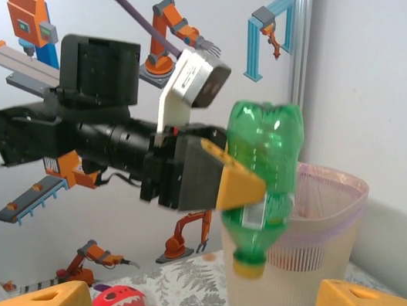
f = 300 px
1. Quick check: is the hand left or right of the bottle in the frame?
left
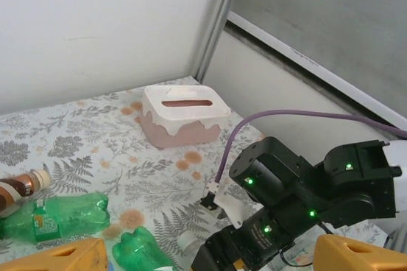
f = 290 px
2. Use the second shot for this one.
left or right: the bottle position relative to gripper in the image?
left
